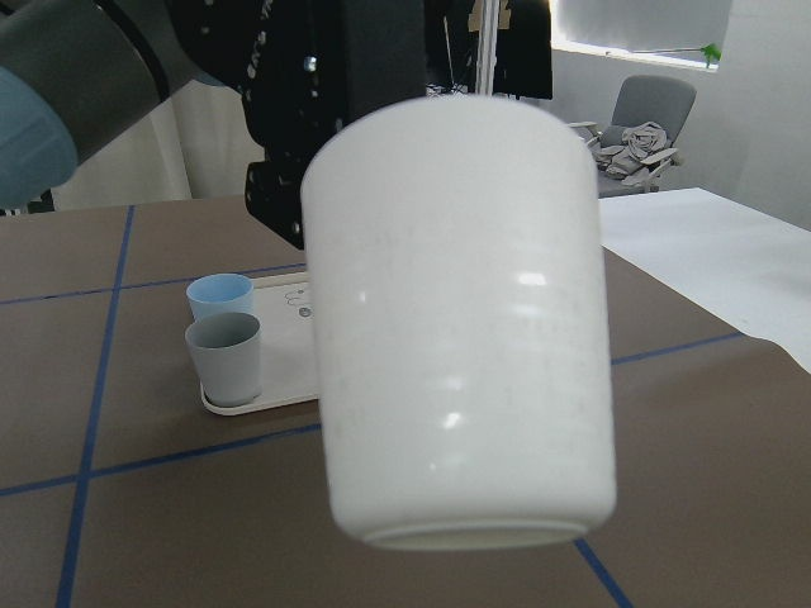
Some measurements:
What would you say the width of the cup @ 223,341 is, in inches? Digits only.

2.6

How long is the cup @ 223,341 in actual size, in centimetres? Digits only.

10.1

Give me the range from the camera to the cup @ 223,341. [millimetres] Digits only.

652

